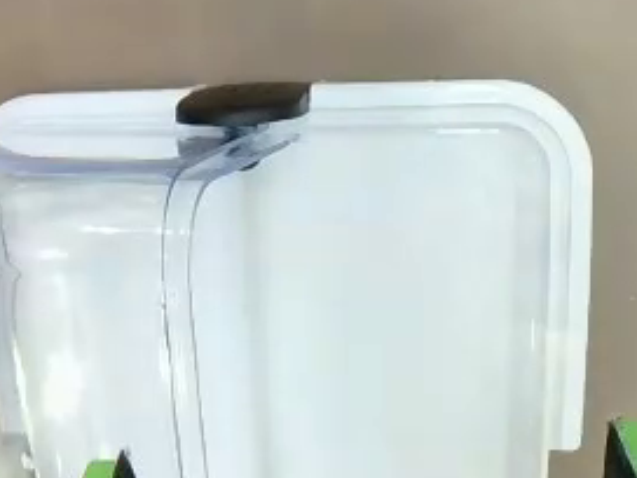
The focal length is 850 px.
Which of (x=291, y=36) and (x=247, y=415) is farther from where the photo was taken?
(x=247, y=415)

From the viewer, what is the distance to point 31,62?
41.7cm

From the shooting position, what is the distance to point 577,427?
0.394m

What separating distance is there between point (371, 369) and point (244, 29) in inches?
7.07

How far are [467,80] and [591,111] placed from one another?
68 mm

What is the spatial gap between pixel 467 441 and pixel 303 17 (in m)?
0.229

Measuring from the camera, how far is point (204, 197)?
0.414 m

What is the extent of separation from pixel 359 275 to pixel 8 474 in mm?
196

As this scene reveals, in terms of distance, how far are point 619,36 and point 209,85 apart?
7.83 inches

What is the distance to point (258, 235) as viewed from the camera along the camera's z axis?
1.362 ft

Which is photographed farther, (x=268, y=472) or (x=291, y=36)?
(x=268, y=472)

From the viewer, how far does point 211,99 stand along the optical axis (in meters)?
0.354

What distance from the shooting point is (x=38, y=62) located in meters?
0.416

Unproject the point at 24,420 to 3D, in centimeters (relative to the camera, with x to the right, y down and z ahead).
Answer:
(-10.1, 6.3, 27.5)

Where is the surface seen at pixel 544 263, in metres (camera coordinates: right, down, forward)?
(0.106, 0.012, 0.388)

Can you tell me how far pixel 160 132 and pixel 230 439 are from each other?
16.7cm

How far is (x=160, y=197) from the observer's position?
245mm

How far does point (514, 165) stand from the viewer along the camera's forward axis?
0.387 meters

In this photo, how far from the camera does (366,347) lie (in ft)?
1.385

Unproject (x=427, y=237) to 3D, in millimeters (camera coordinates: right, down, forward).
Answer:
(52, 0, 405)
